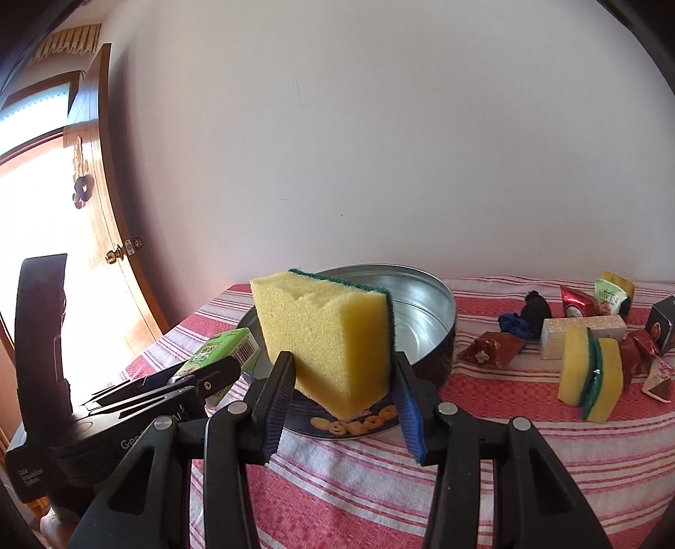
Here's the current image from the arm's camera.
**Farther one, the tin at (426, 296) or the white box at (554, 340)? Reply in plain English.**
The tin is further.

**Farther one, the tissue pack at (224, 346) or the black pouch at (536, 311)? Reply in plain English.**
The black pouch is further.

**Farther one, the red-striped tablecloth at (510, 395) or the spot at pixel (515, 324)? Reply in plain English.**
The spot at pixel (515, 324) is further.

